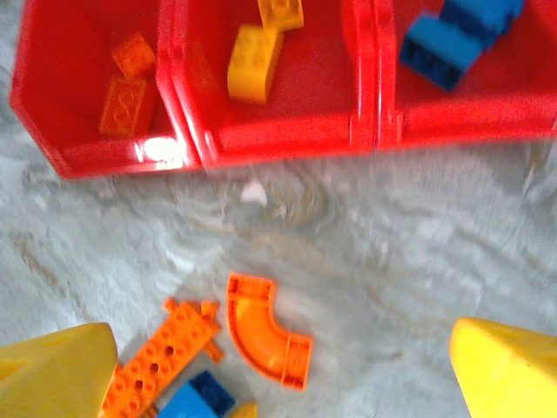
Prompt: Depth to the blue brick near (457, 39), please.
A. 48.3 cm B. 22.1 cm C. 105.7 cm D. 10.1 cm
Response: B. 22.1 cm

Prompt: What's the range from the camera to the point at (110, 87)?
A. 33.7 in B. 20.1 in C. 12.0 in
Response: C. 12.0 in

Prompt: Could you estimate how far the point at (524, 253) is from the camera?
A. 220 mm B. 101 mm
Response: A. 220 mm

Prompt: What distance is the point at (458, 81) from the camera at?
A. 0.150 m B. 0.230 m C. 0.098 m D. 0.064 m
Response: B. 0.230 m

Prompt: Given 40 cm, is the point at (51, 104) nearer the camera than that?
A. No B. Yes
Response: B. Yes

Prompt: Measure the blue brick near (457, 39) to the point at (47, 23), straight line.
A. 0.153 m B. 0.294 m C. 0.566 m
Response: B. 0.294 m

